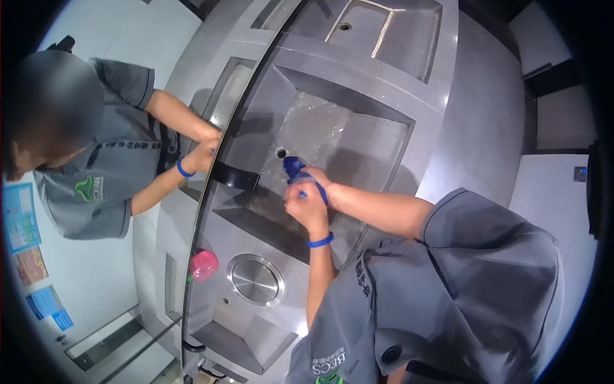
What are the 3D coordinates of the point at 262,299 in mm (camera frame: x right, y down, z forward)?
(-135, 362, 573)

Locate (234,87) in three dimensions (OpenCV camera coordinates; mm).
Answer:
(-215, -324, 535)

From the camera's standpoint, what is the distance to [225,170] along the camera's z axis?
407 millimetres

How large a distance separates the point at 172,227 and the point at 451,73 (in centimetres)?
111.7

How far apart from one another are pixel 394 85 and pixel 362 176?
0.947ft

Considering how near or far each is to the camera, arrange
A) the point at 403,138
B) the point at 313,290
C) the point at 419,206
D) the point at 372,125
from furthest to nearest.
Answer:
1. the point at 372,125
2. the point at 403,138
3. the point at 313,290
4. the point at 419,206

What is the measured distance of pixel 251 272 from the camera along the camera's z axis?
0.575m

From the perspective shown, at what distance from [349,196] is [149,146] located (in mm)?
488

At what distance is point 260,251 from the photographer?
561mm

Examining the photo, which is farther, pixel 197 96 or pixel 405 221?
pixel 197 96

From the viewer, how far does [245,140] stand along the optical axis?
1.892 ft

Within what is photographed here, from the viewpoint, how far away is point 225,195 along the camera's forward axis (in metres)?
0.608

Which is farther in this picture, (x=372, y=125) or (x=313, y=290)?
(x=372, y=125)

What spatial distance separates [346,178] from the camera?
0.617m

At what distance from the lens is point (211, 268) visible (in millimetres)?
574

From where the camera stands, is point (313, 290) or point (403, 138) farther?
point (403, 138)

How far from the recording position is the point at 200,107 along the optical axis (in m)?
0.553

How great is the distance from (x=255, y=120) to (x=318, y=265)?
45.1 centimetres

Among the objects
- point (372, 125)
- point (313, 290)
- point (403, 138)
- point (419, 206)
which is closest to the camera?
point (419, 206)

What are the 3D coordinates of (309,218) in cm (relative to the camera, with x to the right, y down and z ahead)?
(1.2, 5.7, 38.9)

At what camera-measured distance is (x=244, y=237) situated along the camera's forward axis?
1.854 feet

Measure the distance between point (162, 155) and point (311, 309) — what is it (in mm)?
559

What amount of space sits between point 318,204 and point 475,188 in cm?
155.9
